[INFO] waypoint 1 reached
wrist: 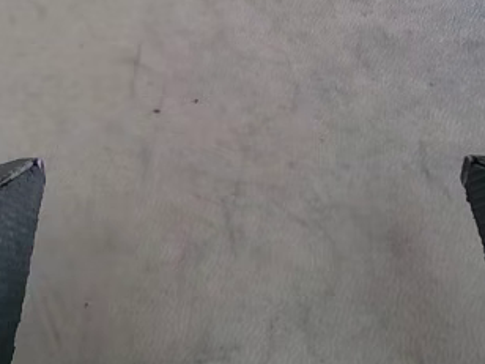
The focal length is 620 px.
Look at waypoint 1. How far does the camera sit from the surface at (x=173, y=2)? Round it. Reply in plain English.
I'd estimate 16 cm.

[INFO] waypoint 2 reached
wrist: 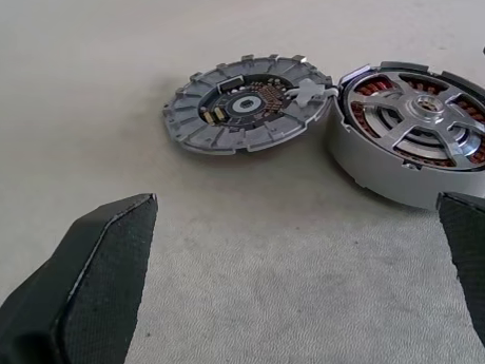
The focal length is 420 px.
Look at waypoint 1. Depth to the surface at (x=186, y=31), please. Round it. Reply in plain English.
15 cm or so.

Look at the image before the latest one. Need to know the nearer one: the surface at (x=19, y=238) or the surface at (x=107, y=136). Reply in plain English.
The surface at (x=19, y=238) is nearer the lens.

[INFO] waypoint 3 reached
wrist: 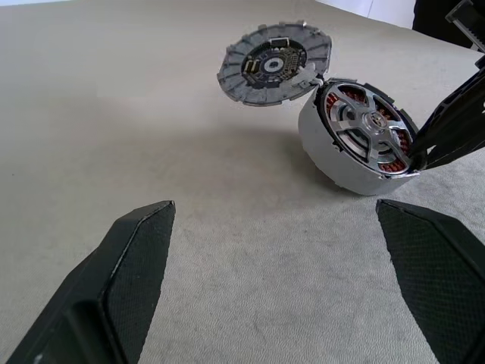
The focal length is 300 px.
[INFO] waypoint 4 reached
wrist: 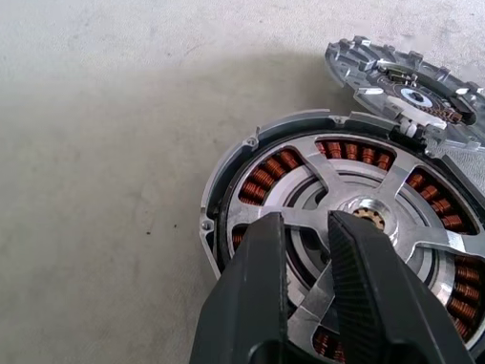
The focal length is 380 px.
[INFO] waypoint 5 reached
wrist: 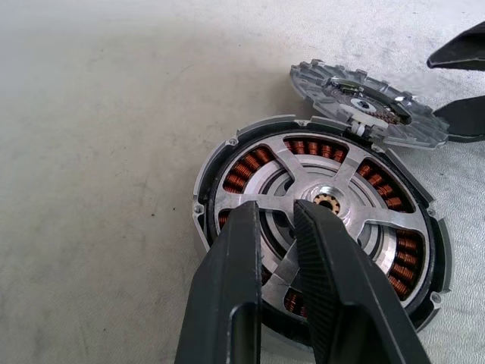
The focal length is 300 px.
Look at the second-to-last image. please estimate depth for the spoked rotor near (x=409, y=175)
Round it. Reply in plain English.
I'd estimate 12 cm.

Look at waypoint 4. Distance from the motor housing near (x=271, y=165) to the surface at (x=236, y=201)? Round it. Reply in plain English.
Somewhere around 2 cm.

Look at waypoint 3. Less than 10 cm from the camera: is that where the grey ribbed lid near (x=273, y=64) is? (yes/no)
no

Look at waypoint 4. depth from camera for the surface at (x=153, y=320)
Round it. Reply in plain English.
Estimated at 11 cm.

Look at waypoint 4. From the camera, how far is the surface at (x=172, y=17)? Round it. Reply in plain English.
Estimated at 21 cm.

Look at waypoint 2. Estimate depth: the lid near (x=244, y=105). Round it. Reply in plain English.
Roughly 22 cm from the viewpoint.

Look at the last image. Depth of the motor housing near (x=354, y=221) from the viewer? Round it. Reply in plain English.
About 11 cm.

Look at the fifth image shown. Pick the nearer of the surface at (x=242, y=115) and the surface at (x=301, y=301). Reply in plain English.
The surface at (x=301, y=301) is closest.

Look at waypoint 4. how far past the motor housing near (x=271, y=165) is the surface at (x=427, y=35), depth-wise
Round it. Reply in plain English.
Depth difference is 10 cm.

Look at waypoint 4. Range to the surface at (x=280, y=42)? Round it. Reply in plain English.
About 21 cm from the camera.

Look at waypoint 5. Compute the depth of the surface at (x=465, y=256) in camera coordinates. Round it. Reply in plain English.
Estimated at 13 cm.

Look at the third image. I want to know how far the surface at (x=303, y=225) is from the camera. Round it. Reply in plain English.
20 cm.

